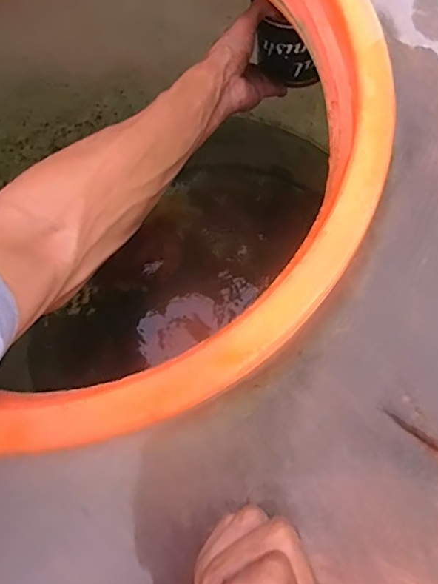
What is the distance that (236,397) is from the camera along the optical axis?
317mm

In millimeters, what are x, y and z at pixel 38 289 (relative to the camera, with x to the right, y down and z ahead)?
(-99, -3, 306)

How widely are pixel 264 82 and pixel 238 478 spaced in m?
0.432

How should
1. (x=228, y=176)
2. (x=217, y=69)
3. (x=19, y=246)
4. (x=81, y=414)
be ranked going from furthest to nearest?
(x=228, y=176) → (x=217, y=69) → (x=19, y=246) → (x=81, y=414)

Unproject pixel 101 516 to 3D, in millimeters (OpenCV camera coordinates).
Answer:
(-63, 121, 319)

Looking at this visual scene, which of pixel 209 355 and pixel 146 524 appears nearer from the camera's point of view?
pixel 209 355

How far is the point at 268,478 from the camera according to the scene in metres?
0.315

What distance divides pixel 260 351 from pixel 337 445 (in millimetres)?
89

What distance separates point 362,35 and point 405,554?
1.019 feet

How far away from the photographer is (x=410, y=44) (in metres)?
0.372

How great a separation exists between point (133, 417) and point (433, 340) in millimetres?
184

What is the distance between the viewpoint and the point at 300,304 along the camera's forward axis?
0.275 metres

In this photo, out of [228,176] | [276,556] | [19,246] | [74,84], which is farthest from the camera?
[228,176]

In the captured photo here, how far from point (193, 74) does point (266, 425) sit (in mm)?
317

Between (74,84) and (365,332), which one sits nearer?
(365,332)

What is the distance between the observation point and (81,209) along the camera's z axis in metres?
0.350

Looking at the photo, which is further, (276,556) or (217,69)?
(217,69)

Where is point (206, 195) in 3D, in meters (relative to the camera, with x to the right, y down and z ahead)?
(-0.029, -0.239, 1.293)

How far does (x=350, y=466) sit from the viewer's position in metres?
0.320

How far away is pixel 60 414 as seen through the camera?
0.881ft

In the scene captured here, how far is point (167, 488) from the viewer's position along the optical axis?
1.034ft

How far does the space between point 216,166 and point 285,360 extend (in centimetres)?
100.4

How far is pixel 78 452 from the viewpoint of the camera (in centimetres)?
32.4
